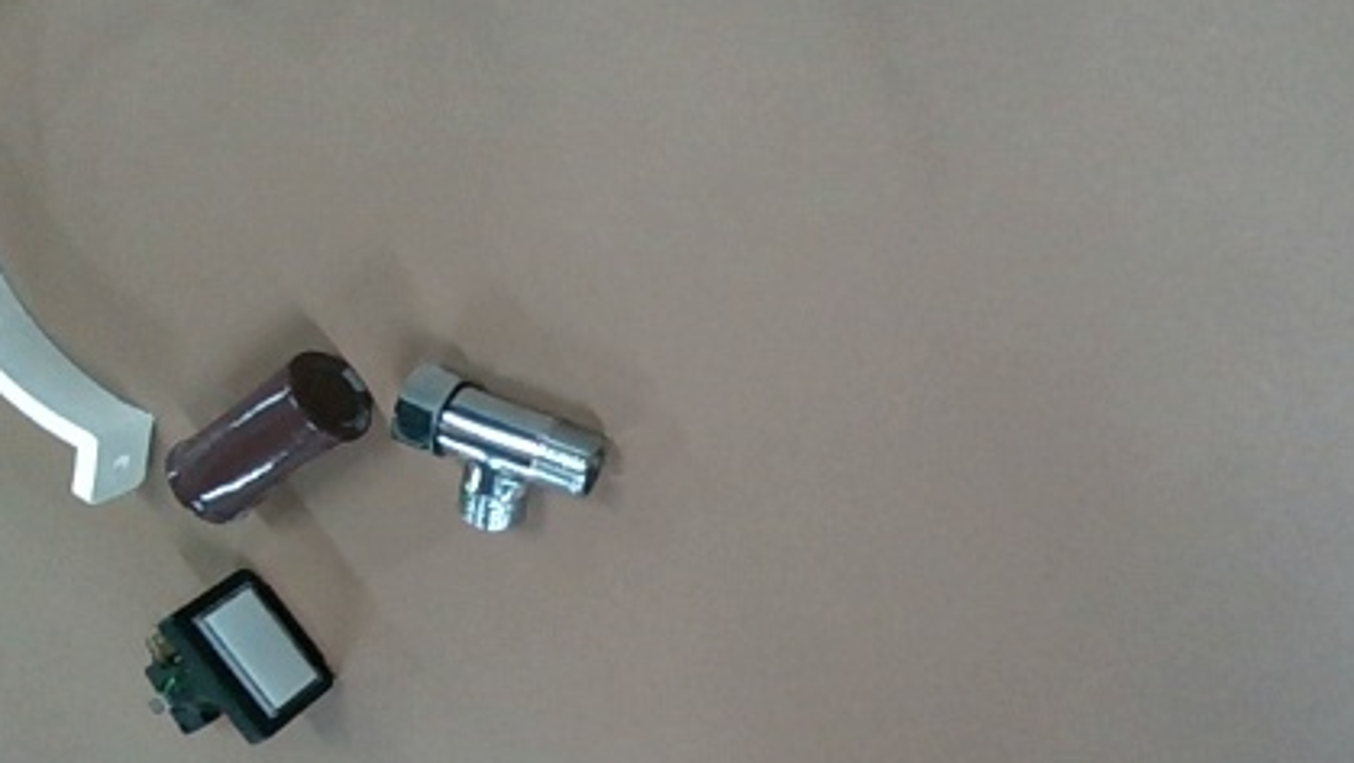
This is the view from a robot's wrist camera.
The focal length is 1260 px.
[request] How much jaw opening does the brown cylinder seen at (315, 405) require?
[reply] About 2.4 centimetres.
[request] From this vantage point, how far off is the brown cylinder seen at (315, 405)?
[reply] It's roughly 36.1 centimetres from the lens.
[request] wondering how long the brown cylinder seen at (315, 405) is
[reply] Looks like 6.5 centimetres.
